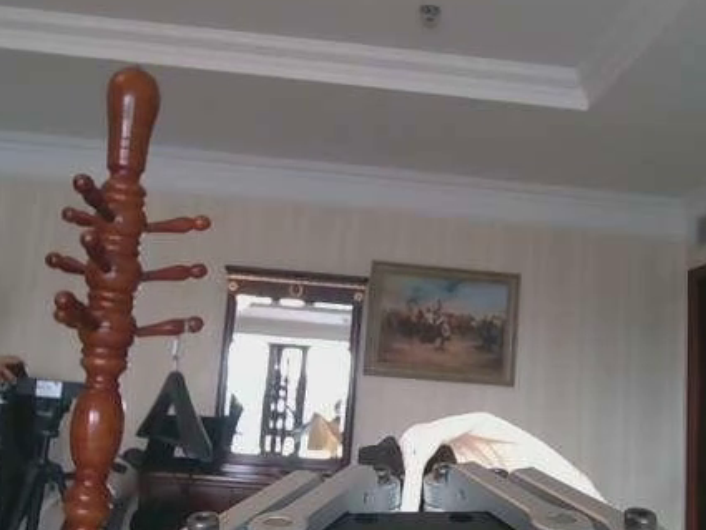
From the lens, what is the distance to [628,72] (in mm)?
2413

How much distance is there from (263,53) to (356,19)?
1.369 ft

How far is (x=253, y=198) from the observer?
11.723 feet

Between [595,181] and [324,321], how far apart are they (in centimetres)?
163.7

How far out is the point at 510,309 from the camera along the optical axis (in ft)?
11.56

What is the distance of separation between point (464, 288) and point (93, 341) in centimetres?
268.2

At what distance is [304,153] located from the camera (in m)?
3.46

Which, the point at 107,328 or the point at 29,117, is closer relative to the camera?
the point at 107,328

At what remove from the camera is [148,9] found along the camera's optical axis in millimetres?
2503

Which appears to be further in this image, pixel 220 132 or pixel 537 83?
pixel 220 132

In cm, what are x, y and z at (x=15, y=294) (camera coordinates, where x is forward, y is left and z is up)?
(338.8, 173.7, -15.6)

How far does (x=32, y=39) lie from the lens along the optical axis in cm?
259.7

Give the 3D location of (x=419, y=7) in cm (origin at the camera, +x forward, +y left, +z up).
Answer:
(235.2, -23.6, 90.4)

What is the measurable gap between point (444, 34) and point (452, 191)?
4.112 ft

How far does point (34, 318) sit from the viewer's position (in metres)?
3.37

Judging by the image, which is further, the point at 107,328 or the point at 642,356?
the point at 642,356

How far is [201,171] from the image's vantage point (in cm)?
358.7

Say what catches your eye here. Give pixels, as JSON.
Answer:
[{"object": "clothes hanger", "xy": [176, 416]}]
